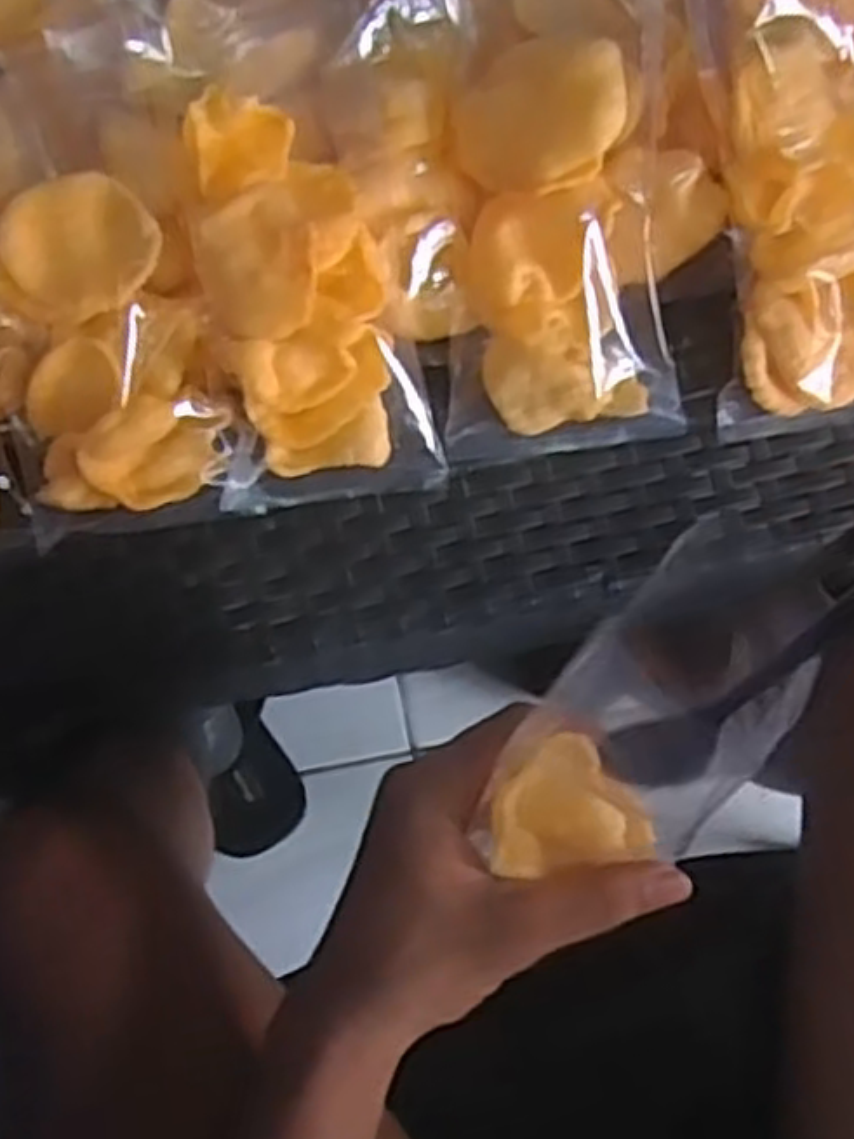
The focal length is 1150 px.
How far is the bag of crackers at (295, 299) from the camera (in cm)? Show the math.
Edge pixels: (255, 97), (306, 502)
True size: about 16.2 cm
Apparent size = sqrt((306 - 255)^2 + (502 - 97)^2) = 408 px
Distance = focal length * true size / apparent size = 1150 * 16.2 / 408 = 45.7 cm
